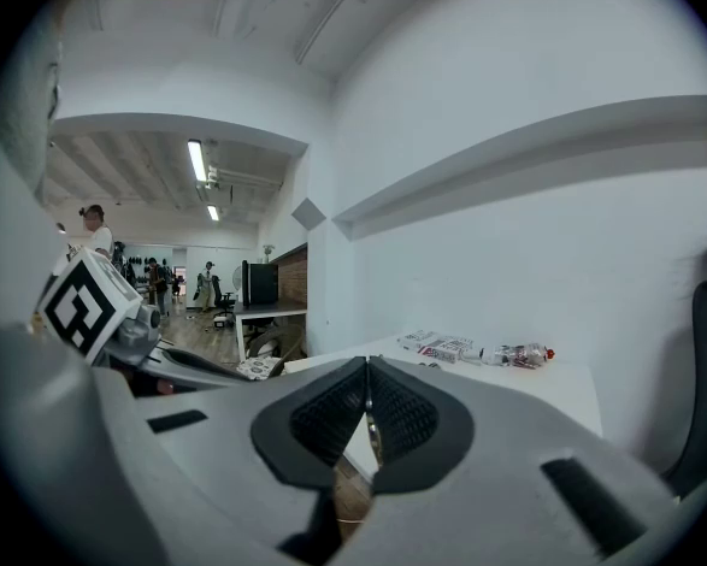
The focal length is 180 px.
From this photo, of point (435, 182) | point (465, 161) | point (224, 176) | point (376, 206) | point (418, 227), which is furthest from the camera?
point (224, 176)

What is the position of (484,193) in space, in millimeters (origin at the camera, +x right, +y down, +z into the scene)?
(510, -345, 553)

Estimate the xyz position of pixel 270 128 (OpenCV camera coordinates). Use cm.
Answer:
(-66.3, -117.1, 105.4)

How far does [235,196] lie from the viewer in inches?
161.25

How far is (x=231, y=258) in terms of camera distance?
483.1cm

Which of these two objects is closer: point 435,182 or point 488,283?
point 488,283

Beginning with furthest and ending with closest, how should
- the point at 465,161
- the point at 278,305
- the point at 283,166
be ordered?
the point at 283,166 > the point at 278,305 > the point at 465,161

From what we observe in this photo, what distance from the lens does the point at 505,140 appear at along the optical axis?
14.35 inches

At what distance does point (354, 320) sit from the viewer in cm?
133.2

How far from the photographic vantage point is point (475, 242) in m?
0.611

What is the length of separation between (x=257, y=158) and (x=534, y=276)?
416.1 centimetres

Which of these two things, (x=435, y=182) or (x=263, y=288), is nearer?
(x=435, y=182)

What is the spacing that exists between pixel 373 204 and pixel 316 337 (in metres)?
1.100

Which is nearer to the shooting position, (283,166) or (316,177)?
(316,177)

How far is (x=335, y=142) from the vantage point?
4.079 ft

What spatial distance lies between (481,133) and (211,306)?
6465mm

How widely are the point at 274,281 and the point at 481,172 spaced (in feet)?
7.806

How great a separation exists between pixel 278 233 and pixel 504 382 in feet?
11.313

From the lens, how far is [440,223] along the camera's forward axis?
0.735m

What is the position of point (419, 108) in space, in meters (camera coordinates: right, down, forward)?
(0.290, -0.785, 0.578)

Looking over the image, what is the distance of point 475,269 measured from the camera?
619 millimetres

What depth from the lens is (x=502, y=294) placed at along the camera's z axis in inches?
20.99

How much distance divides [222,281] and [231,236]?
53.09 inches
